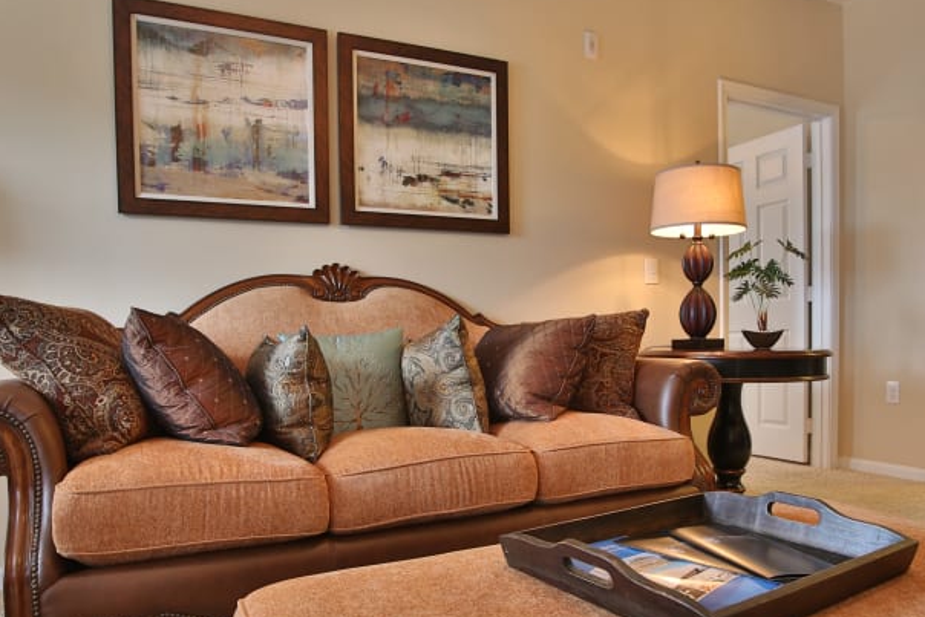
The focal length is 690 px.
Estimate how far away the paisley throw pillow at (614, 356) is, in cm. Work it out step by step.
Edge pixels: (618, 312), (606, 414)
Physical size: about 35.0 cm
Size in pixels = sqrt((618 - 606)^2 + (414 - 312)^2) = 103 px
Depth = focal length * physical size / size in pixels = 690 * 35.0 / 103 = 234.5 cm
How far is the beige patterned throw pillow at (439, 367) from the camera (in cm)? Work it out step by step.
Edge pixels: (457, 316), (458, 430)
Physical size: about 35.8 cm
Size in pixels = sqrt((458 - 457)^2 + (430 - 316)^2) = 114 px
Depth = focal length * physical size / size in pixels = 690 * 35.8 / 114 = 216.7 cm
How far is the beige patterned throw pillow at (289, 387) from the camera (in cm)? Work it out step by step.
Edge pixels: (276, 336), (313, 462)
Physical size: about 35.5 cm
Size in pixels = sqrt((313 - 276)^2 + (462 - 336)^2) = 131 px
Depth = focal length * physical size / size in pixels = 690 * 35.5 / 131 = 187.0 cm
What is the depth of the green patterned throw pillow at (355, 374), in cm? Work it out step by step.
Edge pixels: (358, 333), (372, 428)
Physical size: about 30.2 cm
Size in pixels = sqrt((372 - 358)^2 + (428 - 333)^2) = 96 px
Depth = focal length * physical size / size in pixels = 690 * 30.2 / 96 = 217.1 cm
